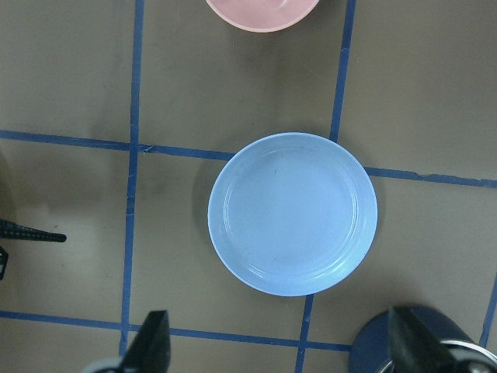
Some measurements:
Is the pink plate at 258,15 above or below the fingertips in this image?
above
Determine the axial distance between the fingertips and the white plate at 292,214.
29.0 centimeters
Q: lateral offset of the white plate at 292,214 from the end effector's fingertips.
4.0 centimeters to the right
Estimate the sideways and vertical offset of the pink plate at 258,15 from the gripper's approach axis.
0.4 centimeters to the left, then 21.7 centimeters up
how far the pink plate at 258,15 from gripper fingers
34.0 centimeters
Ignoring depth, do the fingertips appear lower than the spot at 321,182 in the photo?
yes
